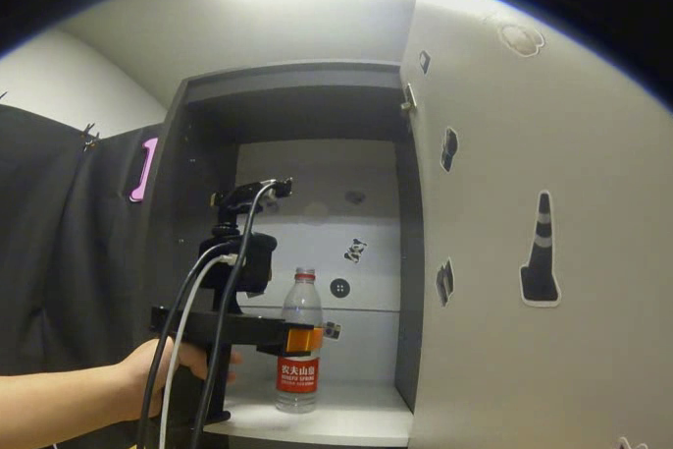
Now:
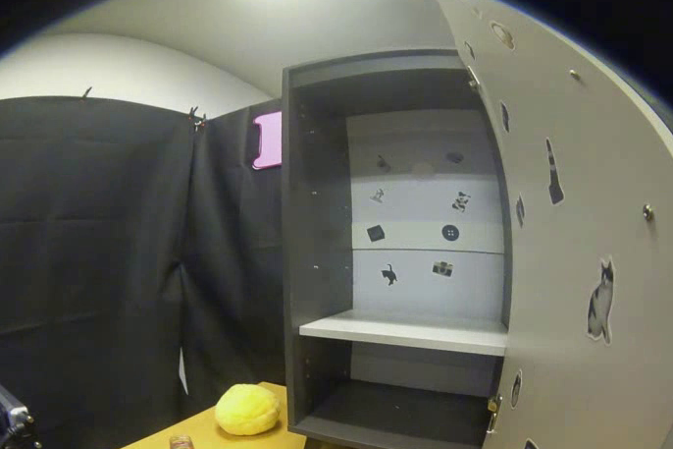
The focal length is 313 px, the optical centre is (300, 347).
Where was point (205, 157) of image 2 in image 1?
[85, 184]
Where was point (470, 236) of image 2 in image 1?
[362, 291]
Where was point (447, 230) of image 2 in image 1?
[336, 285]
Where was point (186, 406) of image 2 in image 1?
out of view
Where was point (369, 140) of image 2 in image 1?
[261, 172]
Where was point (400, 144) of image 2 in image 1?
[294, 181]
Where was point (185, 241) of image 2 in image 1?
[49, 283]
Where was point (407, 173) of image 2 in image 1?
[296, 215]
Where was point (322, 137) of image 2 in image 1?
[203, 167]
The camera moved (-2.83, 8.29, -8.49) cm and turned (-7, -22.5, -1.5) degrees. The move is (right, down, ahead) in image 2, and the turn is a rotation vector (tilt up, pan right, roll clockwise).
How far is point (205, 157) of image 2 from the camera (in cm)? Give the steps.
Match in image 1: (85, 184)
Lens distortion: too large to triangulate
Depth ≈ 90.7 cm
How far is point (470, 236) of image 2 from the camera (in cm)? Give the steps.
Match in image 1: (362, 291)
Lens distortion: too large to triangulate
Depth ≈ 51.2 cm
